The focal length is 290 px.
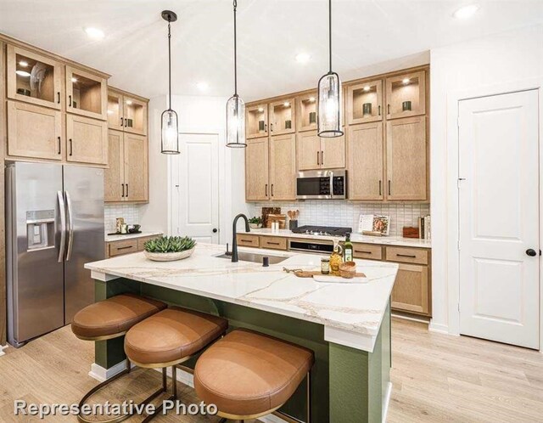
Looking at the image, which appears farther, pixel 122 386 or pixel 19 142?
pixel 19 142

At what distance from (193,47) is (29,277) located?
9.25 ft

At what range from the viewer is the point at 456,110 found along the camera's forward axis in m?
2.96

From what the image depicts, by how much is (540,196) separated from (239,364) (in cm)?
299

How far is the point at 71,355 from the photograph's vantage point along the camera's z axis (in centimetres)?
263

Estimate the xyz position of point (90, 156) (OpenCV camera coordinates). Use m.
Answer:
(-2.18, -0.66, 3.51)

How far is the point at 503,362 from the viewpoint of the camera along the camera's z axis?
98.2 inches

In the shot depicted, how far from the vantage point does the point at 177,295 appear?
2219 mm

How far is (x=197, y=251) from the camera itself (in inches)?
105

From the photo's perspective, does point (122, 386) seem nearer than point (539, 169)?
Yes

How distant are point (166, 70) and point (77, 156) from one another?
57.6 inches

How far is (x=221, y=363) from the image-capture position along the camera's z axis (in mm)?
1300

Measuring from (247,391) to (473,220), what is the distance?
281 cm

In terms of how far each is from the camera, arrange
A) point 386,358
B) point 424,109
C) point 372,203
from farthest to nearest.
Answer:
1. point 372,203
2. point 424,109
3. point 386,358

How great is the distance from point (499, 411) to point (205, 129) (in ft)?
14.4

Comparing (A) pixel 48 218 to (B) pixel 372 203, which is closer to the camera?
(A) pixel 48 218

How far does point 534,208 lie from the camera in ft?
8.66

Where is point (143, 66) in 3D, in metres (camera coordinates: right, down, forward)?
(-1.50, -1.70, 3.42)

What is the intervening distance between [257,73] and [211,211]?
205 centimetres

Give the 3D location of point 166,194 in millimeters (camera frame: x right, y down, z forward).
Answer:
(-1560, -246, 4332)

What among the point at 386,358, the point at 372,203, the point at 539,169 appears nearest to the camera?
the point at 386,358

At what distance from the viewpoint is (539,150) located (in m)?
2.61

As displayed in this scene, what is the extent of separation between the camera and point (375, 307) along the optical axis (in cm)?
134
